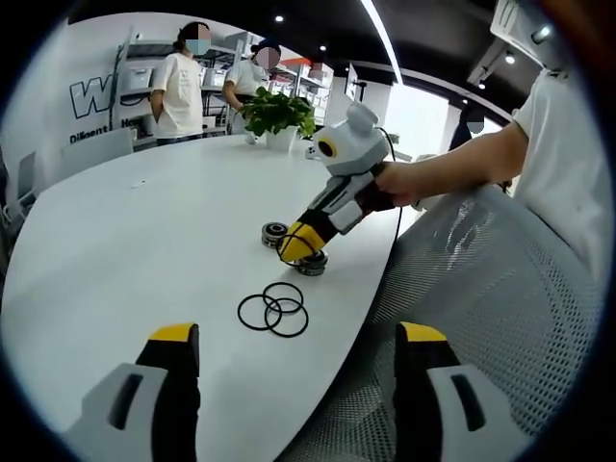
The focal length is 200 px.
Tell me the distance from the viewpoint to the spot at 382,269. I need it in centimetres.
28
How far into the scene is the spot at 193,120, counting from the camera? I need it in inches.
38
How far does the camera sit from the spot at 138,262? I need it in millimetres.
200
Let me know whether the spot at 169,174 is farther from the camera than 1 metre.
no
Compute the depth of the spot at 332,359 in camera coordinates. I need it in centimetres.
16
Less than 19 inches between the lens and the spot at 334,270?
yes
